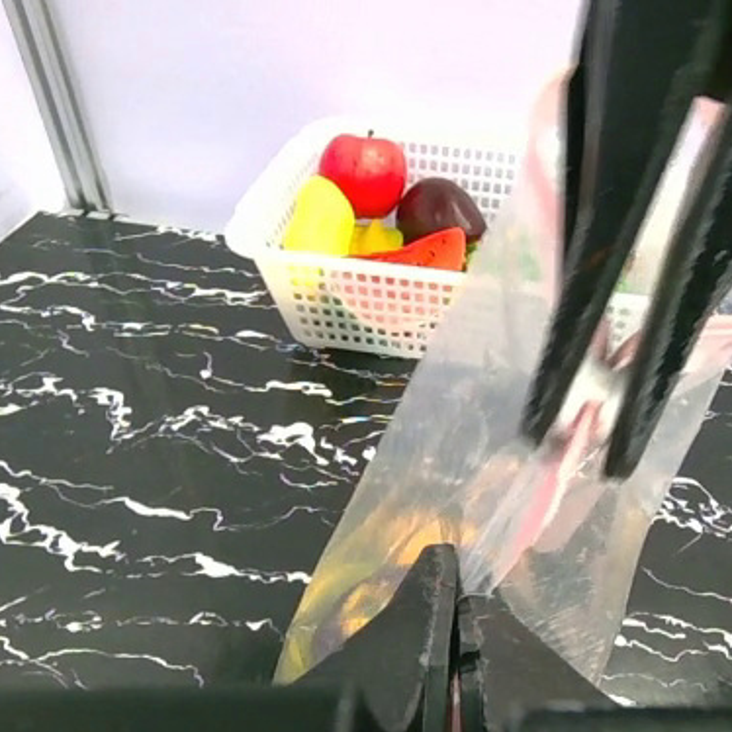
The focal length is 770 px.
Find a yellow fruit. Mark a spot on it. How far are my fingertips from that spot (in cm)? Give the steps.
Where the fingertips would meet: at (458, 576), depth ≈ 14.9 cm
Yellow fruit: at (320, 226), depth ≈ 60.4 cm
Forward = object depth − fingertip depth = 60.4 − 14.9 = 45.5 cm
Right of the fingertips ≈ -11.6 cm
Down from the fingertips ≈ -21.8 cm
Total distance = √(forward² + right² + down²) = √(45.5² + (-11.6)² + (-21.8)²) = 51.8 cm
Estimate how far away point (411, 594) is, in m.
0.121
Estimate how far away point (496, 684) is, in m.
0.087
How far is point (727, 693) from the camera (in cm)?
43.8
